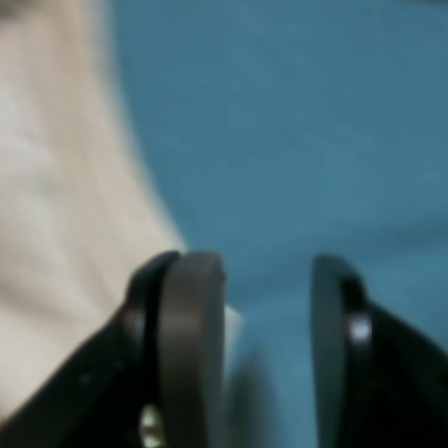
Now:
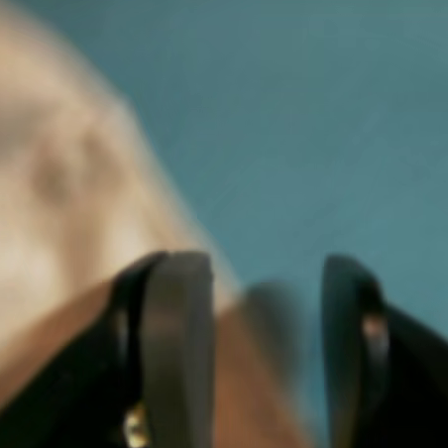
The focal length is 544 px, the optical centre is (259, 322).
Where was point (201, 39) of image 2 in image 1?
out of view
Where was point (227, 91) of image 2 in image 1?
out of view
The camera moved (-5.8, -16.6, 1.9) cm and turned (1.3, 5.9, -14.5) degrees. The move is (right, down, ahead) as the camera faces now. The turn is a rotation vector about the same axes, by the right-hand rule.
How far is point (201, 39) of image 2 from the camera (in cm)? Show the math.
In image 1: out of view, so can't triangulate
Depth ≈ 13.6 cm
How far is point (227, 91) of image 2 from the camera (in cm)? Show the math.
In image 1: out of view, so can't triangulate
Depth ≈ 13.5 cm
